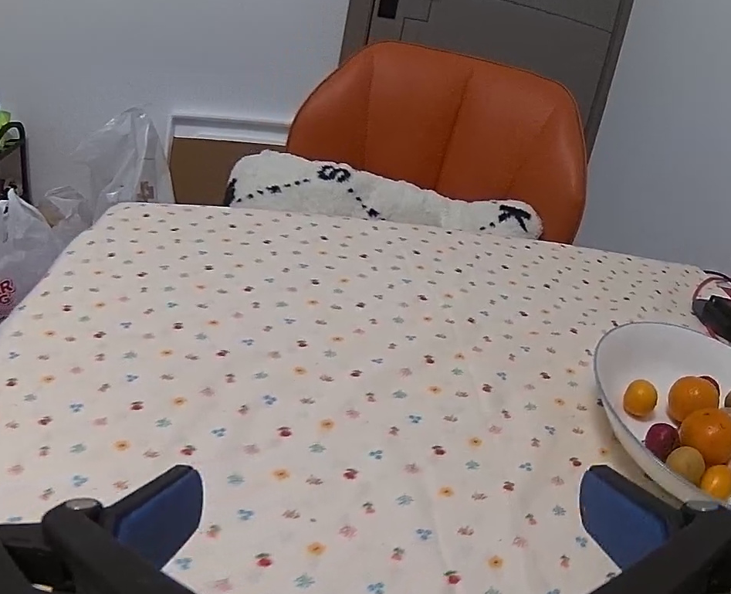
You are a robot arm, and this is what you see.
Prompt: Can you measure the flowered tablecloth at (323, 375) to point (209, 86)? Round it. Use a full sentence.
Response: The flowered tablecloth at (323, 375) and point (209, 86) are 151 cm apart.

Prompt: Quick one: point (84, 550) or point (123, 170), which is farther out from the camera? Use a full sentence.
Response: Between point (123, 170) and point (84, 550), the one lying at greater depth is point (123, 170).

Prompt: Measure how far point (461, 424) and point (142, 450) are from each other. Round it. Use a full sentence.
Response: Between point (461, 424) and point (142, 450), the distance is 19 cm.

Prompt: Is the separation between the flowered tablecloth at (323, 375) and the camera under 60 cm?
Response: yep

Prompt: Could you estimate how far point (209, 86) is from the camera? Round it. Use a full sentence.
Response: The camera sees point (209, 86) at a depth of 163 cm.

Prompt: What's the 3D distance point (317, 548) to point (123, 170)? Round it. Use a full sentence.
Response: As the crow flies, point (317, 548) to point (123, 170) is 147 cm.

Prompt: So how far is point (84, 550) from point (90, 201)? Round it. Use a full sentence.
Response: A string stretched from point (84, 550) to point (90, 201) would measure 166 cm.

